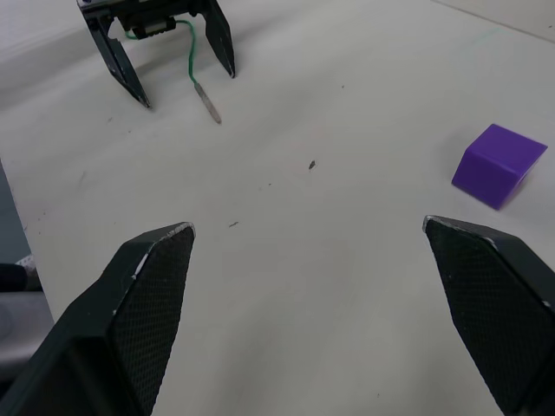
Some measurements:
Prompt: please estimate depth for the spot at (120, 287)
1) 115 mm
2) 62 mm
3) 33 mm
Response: 2

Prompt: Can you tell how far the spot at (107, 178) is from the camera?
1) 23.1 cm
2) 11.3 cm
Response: 1

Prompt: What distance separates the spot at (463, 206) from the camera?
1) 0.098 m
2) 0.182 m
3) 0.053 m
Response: 2

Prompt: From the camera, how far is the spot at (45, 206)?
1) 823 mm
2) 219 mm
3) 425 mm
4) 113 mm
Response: 2

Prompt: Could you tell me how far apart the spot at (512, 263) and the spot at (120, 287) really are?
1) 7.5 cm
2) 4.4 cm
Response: 1

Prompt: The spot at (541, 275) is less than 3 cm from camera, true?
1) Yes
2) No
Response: 2

